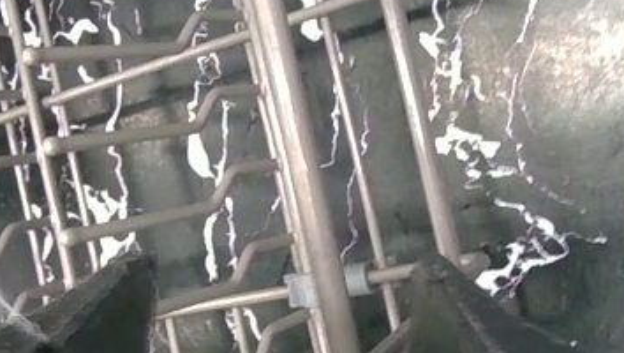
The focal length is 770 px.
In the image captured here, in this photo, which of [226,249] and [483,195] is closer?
[483,195]

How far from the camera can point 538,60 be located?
0.858 feet

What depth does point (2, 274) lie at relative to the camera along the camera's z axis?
1.202ft

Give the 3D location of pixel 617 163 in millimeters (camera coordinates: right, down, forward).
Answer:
(102, -4, 254)

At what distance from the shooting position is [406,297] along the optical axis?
0.933ft

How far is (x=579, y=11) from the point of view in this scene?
0.255 metres

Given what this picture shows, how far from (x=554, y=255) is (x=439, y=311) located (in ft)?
0.532

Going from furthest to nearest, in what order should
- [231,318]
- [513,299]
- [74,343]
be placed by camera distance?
[231,318]
[513,299]
[74,343]

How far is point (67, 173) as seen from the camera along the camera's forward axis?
1.138ft

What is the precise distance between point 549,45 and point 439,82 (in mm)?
40

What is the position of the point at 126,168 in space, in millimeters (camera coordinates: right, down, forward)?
(-81, -3, 334)

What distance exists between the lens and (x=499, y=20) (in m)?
0.266

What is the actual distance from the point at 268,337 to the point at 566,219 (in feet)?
0.411

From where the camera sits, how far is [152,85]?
32.4cm

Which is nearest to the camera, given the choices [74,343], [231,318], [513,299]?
[74,343]

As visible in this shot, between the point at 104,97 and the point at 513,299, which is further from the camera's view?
the point at 104,97

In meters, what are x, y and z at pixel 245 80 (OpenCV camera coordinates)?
(-0.026, -0.039, 0.309)

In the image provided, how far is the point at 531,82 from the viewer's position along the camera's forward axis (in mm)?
263

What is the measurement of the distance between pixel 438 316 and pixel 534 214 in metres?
0.159

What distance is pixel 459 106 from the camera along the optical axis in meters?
0.274

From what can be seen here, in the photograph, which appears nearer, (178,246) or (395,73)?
(395,73)

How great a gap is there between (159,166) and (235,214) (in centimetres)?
4.1

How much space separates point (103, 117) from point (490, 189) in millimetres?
171
